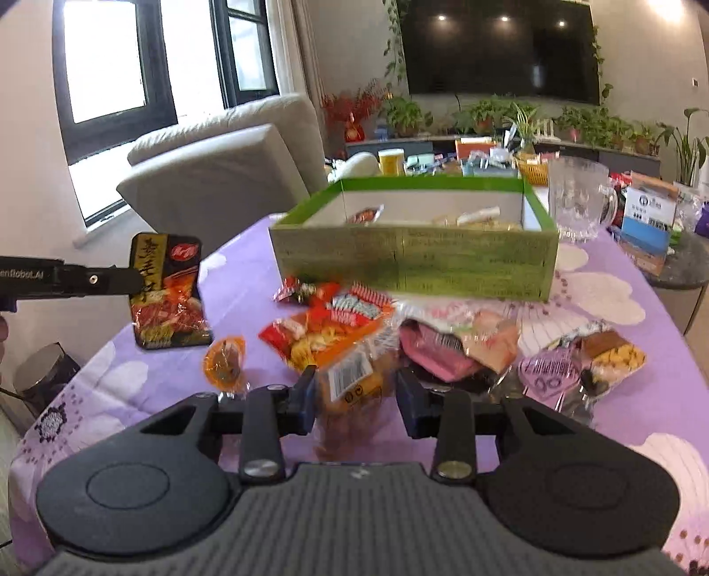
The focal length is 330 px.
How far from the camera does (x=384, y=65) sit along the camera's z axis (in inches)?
84.01

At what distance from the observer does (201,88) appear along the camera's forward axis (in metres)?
1.50

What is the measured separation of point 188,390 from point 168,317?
0.07 metres

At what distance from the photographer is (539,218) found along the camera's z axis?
309mm

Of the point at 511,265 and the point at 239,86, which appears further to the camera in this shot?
the point at 239,86

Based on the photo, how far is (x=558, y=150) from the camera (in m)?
2.00

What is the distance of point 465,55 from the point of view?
191.8 centimetres

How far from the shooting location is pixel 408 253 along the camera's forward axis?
292 millimetres

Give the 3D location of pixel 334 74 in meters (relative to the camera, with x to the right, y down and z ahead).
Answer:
(-0.193, -1.807, 2.257)

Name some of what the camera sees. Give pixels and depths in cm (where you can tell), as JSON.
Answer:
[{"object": "purple flowered tablecloth", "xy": [642, 398]}, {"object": "clear-and-orange snack bag", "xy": [349, 380]}, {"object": "green cardboard box", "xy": [411, 262], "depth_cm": 29.7}, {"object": "glass mug", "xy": [576, 204]}]

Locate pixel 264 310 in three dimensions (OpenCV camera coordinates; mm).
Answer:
(-94, 15, 323)

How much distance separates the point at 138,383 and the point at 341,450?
200 millimetres

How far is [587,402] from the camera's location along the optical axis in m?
0.14

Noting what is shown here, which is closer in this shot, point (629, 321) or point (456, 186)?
point (629, 321)

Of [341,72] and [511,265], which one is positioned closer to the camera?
[511,265]

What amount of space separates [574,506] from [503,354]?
16.3cm

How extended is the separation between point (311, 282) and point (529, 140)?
1.22 metres

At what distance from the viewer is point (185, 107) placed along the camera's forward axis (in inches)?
55.95
